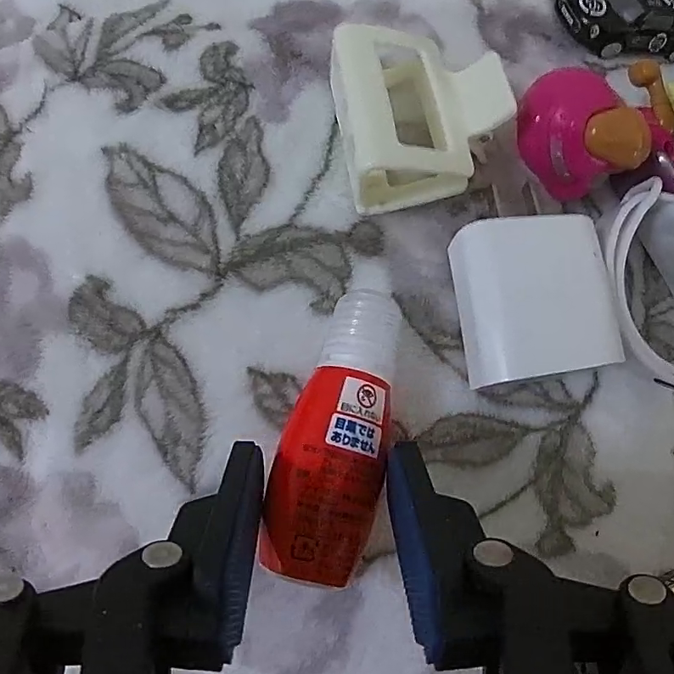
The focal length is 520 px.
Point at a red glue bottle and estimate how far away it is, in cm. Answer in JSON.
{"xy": [323, 485], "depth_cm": 10.9}
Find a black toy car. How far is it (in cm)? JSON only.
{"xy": [611, 18], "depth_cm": 15.5}
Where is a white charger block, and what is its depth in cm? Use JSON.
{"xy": [531, 282], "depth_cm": 12.4}
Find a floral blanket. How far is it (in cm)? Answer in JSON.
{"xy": [8, 228], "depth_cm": 15.1}
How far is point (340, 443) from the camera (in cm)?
11.3
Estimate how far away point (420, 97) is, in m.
0.14
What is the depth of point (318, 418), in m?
0.12
